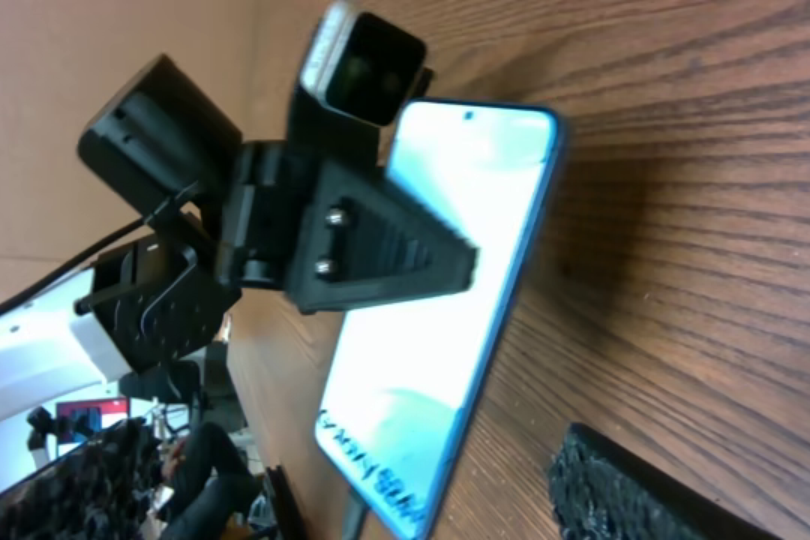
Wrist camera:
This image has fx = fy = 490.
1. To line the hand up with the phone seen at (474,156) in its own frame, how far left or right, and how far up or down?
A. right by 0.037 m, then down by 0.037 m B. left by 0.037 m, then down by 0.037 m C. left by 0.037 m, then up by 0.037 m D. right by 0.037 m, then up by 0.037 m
D. right by 0.037 m, then up by 0.037 m
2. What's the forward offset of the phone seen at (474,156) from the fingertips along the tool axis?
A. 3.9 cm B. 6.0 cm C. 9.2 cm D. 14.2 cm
C. 9.2 cm
